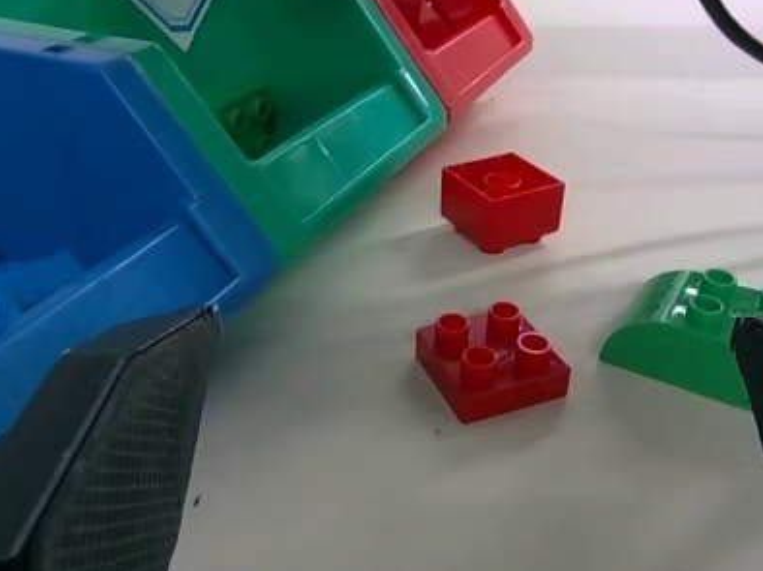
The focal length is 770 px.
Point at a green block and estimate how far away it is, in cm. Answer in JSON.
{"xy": [672, 335], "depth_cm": 20.1}
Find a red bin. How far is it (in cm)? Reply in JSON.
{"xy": [450, 10], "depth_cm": 35.4}
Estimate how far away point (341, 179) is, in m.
0.229
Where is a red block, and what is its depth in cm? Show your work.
Location: (488, 362)
Edge pixels: (430, 376), (549, 343)
Apparent size = √((549 - 430)² + (376 - 343)²) = 123 px
Physical size ≈ 3.2 cm
Depth = focal length × physical size / apparent size = 770 × 3.2 / 123 = 20.0 cm
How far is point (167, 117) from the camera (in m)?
0.182
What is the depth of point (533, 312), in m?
0.235
